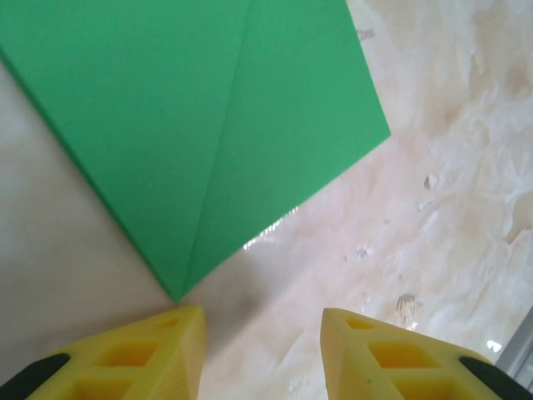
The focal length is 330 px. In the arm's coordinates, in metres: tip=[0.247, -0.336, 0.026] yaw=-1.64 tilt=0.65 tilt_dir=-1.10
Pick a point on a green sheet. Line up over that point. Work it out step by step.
Green sheet: pixel (204, 116)
Spot straight below the gripper: (243, 307)
Gap right in the image ≈ -0.013 m
Gap up in the image ≈ 0.057 m
Image right, in the arm's axes = (cos(yaw), sin(yaw)) = (cos(-1.64), sin(-1.64)) = (-0.069, -0.998)
Image up, in the arm's axes = (-sin(yaw), cos(yaw)) = (0.998, -0.069)
Move = gap right × image right + gap up × image up = -0.013 × (-0.069, -0.998) + 0.057 × (0.998, -0.069) = (0.058, 0.009) m
Goal = tip + move = (0.247, -0.336) + (0.058, 0.009) = (0.305, -0.327) m
Length of the move = √(0.058² + 0.009²) = 0.059 m
Lined up to begin with (within 0.02 m)? 0.059 ≥ 0.02, so no
